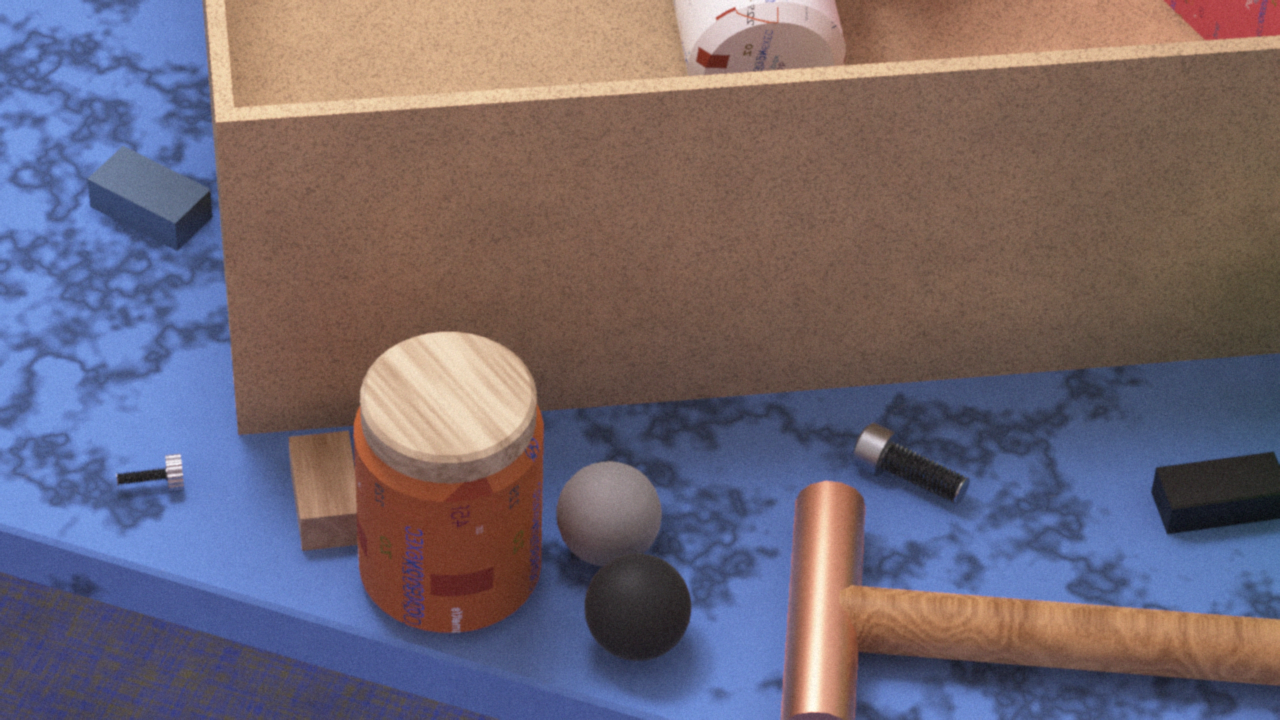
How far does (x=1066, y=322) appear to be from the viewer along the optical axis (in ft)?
5.049

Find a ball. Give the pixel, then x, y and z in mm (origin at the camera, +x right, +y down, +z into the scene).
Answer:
(608,512), at (-12, 57, 1457)

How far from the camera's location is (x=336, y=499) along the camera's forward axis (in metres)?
1.479

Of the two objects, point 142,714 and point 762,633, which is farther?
point 142,714

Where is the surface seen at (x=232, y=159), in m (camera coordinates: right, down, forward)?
(-0.148, -0.073, 1.413)

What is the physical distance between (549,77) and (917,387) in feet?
0.744

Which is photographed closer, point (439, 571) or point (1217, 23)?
point (439, 571)

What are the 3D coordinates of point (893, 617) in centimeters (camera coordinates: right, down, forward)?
(9.4, 9.5, 144.2)

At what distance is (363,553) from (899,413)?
0.755ft

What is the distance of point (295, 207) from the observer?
56.52 inches

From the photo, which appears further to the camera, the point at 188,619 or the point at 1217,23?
the point at 1217,23

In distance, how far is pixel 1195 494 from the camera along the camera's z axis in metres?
1.496

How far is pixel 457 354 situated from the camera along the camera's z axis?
141.9 cm

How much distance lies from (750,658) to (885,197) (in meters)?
0.181

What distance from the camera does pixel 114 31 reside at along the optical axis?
5.502 feet

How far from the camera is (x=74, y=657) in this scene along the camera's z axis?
233.0 centimetres

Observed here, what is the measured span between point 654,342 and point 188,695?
868 mm

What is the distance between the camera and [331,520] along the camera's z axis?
147.5 centimetres
